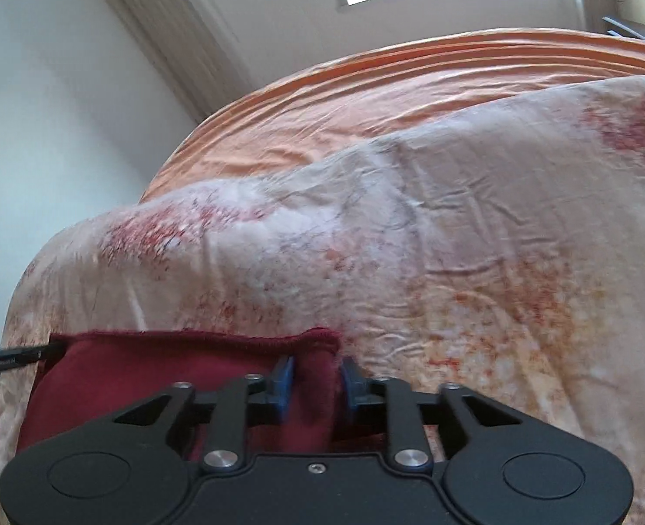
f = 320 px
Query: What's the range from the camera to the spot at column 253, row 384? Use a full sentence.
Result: The distance from the camera to the spot at column 253, row 384 is 3.5 inches.
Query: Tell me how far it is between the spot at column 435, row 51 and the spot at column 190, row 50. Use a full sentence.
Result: The distance separating the spot at column 435, row 51 and the spot at column 190, row 50 is roughly 73.0 inches.
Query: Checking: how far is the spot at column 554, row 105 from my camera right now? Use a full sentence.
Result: The spot at column 554, row 105 appears at a camera distance of 7.9 inches.
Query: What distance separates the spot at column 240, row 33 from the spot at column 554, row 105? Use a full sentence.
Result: The segment joining the spot at column 240, row 33 and the spot at column 554, row 105 has a length of 84.3 inches.
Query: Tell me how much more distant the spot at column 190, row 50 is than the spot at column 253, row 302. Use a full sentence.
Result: The front-to-back separation from the spot at column 253, row 302 back to the spot at column 190, row 50 is 60.1 inches.
